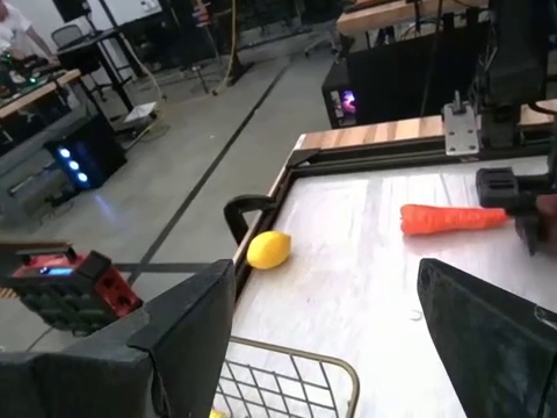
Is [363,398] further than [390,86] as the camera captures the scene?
No

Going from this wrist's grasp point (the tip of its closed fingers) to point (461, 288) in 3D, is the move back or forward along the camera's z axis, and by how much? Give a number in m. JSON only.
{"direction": "back", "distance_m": 0.027}

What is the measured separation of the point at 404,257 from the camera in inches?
19.46

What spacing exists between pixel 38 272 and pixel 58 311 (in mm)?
231

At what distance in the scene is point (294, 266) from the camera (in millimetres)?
549

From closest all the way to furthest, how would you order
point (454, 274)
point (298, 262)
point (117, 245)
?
point (454, 274), point (298, 262), point (117, 245)

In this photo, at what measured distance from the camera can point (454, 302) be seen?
3.31 inches

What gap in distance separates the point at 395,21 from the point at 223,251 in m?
1.430

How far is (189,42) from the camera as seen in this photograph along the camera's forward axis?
502.2 cm

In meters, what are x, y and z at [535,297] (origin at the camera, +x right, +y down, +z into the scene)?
(0.277, 0.096, 0.390)

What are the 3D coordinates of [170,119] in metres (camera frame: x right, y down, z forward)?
(-1.237, -1.029, 4.348)

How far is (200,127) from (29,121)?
4.869 ft

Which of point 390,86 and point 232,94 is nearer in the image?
point 390,86

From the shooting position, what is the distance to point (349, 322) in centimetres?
44.3

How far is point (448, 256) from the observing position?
0.472m

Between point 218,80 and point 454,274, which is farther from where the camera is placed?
point 218,80

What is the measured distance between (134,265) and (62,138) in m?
1.622

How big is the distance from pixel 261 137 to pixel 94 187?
1590mm

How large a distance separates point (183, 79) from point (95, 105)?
78.72 inches

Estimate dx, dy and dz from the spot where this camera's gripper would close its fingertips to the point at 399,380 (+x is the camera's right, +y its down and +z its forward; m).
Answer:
(0.108, 0.152, 0.262)

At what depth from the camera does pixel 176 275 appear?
2039mm

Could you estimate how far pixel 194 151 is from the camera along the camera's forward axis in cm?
338.0

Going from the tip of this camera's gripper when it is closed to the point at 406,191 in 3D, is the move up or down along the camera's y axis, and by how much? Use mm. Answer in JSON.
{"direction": "up", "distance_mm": 49}

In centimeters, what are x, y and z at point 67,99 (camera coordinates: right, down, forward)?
(-195.3, -101.8, 354.2)

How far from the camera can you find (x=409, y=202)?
0.579 metres

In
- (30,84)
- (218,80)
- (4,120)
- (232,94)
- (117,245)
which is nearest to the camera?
(117,245)

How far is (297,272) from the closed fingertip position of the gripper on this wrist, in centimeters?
43.3
